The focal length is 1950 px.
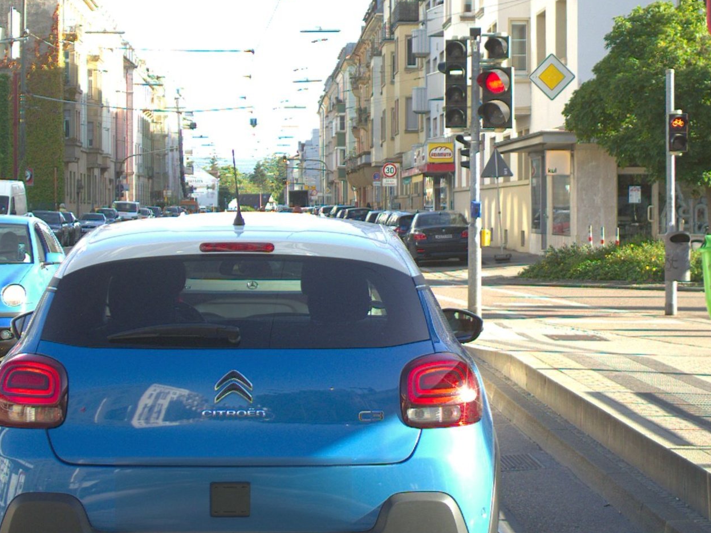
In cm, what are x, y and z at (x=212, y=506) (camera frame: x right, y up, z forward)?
(-43, -71, 585)

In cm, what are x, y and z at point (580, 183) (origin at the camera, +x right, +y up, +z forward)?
(610, 223, 5324)

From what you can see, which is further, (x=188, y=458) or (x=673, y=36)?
(x=673, y=36)

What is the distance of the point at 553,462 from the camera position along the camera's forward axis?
11.8 meters

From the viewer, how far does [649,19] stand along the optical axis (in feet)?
138

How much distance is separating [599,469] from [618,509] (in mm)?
867

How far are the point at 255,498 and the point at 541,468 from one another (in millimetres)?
5779

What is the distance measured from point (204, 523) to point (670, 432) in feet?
16.7

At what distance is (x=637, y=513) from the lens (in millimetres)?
9548

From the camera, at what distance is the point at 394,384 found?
601 centimetres

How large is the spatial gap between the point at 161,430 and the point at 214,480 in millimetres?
232

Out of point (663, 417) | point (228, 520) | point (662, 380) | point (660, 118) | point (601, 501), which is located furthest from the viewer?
point (660, 118)

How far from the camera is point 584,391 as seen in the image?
41.7 ft

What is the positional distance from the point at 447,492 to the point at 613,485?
449 centimetres

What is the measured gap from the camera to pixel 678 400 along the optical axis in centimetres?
1214

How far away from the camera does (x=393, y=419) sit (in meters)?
5.96

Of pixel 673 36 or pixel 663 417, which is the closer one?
pixel 663 417

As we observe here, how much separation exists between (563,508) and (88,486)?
15.1 ft

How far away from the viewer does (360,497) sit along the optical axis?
5.83 metres

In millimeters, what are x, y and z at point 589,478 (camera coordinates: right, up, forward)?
(1300, -1170, 10923)

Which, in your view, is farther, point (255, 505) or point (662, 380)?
point (662, 380)

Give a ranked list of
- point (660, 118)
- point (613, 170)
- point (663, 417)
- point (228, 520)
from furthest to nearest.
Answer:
point (613, 170) → point (660, 118) → point (663, 417) → point (228, 520)

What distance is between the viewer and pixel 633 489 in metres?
9.77
